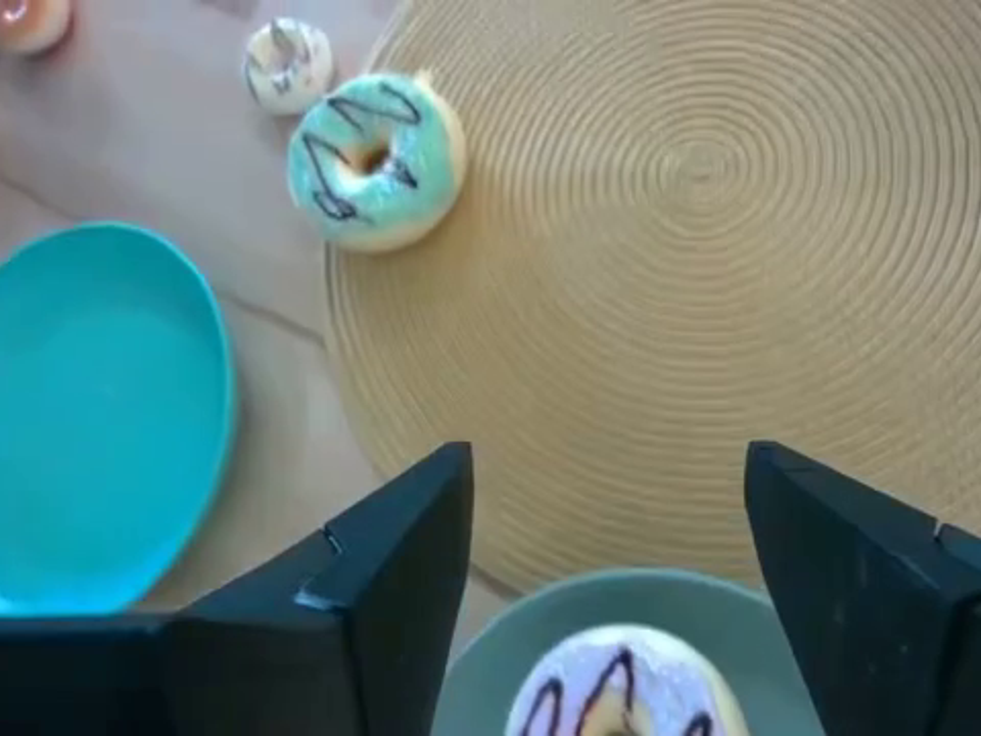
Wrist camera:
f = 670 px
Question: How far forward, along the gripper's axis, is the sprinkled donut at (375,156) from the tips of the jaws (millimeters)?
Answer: 217 millimeters forward.

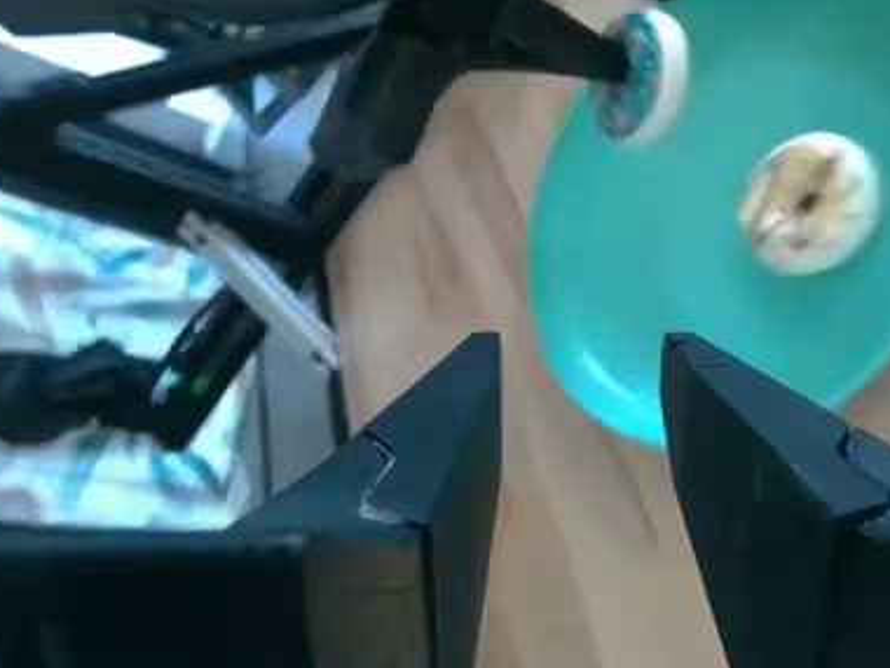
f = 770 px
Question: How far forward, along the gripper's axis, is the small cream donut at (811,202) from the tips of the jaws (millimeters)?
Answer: 144 millimeters forward.

